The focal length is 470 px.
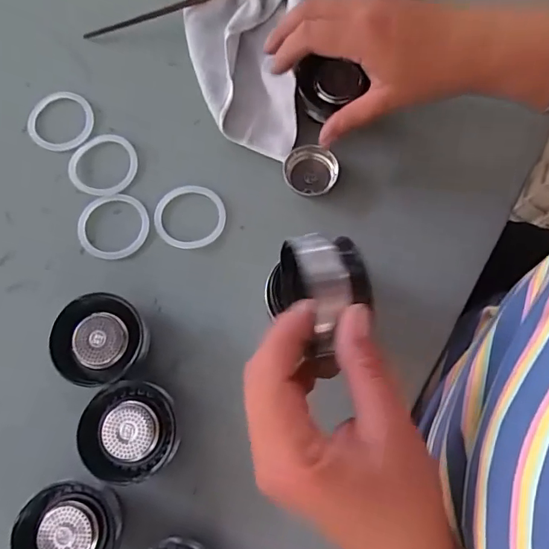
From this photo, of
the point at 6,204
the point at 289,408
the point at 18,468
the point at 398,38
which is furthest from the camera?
the point at 6,204

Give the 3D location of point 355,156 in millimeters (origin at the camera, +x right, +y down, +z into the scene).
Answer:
(69, -100, 397)

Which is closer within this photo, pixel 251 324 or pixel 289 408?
pixel 289 408

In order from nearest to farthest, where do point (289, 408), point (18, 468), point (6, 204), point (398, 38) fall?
point (289, 408) → point (398, 38) → point (18, 468) → point (6, 204)

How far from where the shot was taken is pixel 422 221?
39.6 centimetres

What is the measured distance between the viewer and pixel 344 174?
0.395 m

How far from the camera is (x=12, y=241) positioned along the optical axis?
0.393 m

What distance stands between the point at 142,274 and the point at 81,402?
0.107m

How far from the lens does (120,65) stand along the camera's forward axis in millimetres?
424

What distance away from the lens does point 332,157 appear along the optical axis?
1.279 ft

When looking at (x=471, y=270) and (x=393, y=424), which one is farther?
(x=471, y=270)

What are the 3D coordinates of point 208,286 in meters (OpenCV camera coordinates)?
(-0.054, 0.010, 0.382)

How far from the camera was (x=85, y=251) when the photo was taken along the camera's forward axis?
1.277 feet

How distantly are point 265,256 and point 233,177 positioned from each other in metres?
0.074

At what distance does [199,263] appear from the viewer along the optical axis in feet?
1.264

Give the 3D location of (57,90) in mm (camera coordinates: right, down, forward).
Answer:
(-199, -168, 427)

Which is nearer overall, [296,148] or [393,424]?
[393,424]

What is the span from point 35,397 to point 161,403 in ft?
0.341

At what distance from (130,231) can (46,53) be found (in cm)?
19.4

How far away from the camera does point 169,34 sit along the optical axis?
431 mm

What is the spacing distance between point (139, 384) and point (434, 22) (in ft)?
1.083

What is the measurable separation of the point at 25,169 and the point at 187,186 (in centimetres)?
14.4

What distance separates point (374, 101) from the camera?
1.110 ft
